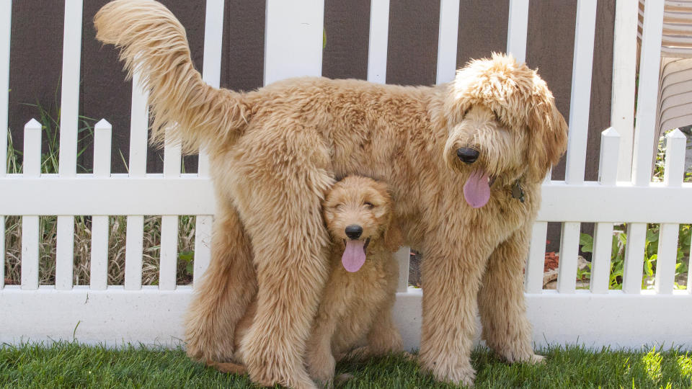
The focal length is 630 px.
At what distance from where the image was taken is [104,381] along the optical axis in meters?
2.88

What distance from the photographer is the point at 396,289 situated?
3156mm

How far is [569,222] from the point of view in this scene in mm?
3689

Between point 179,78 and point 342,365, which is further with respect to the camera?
point 342,365

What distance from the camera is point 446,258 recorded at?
2.90 m

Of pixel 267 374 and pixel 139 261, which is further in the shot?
pixel 139 261

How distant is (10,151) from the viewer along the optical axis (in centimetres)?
429

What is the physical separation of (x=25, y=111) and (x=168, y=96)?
114 inches

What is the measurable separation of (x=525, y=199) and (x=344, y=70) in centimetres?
263

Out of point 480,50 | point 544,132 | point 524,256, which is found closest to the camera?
point 544,132

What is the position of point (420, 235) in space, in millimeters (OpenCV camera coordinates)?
(354, 193, 3000)

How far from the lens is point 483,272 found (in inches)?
119

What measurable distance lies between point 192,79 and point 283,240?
0.80 metres

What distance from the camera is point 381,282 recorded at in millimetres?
2930

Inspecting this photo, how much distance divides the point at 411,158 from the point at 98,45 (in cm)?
325

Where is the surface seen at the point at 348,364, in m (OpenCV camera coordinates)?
(0.01, 0.88, 3.25)

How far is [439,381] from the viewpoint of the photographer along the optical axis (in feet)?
9.57

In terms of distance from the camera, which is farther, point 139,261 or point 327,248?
point 139,261

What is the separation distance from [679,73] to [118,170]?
4.37 metres

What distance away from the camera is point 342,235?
2754 millimetres

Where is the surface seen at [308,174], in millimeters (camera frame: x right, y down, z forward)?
(-163, -87, 2775)

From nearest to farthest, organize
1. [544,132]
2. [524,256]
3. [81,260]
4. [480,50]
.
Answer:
[544,132]
[524,256]
[81,260]
[480,50]

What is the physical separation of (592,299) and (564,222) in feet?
1.63
